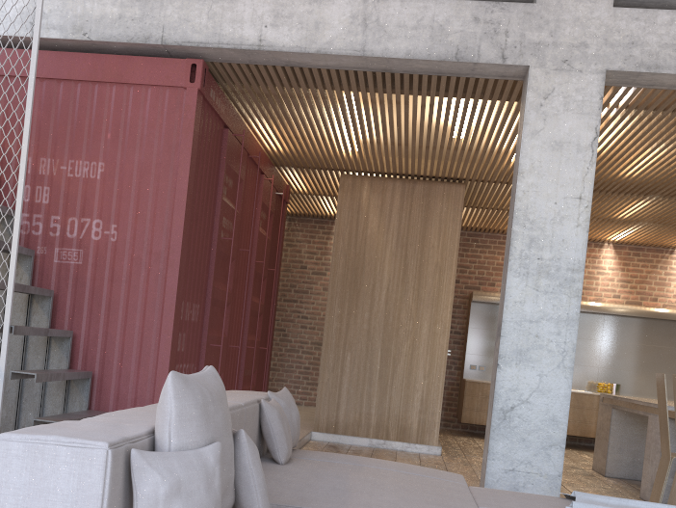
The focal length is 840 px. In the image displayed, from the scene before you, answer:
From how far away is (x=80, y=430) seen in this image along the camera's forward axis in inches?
92.4

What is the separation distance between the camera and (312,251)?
46.7ft

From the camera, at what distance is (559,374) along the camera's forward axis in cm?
600

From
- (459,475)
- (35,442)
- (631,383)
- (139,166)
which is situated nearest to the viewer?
(35,442)

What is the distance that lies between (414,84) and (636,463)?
5.20 meters

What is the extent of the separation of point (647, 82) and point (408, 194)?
13.4 ft

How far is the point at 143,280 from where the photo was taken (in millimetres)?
6465

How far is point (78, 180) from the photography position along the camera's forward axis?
6599 millimetres

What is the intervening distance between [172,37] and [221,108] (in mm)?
935

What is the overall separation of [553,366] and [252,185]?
4221 mm

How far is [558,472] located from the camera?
19.4ft

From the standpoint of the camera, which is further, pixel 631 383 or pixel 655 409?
pixel 631 383

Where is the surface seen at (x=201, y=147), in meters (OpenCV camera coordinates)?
(-1.11, -0.85, 6.93)

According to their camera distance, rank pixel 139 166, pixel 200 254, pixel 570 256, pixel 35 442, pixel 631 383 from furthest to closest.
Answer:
pixel 631 383
pixel 200 254
pixel 139 166
pixel 570 256
pixel 35 442

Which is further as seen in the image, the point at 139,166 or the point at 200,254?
the point at 200,254

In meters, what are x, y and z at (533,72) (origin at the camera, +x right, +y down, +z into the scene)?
(1.38, -1.27, 6.28)

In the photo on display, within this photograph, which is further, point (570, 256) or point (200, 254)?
point (200, 254)

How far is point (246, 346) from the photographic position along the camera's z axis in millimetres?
9279

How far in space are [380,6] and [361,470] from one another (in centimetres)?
357

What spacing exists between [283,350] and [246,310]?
486 centimetres

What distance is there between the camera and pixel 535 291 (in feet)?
20.0

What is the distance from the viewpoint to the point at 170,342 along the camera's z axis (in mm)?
6362

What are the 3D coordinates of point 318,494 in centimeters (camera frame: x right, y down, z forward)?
(-9, 106, 365)
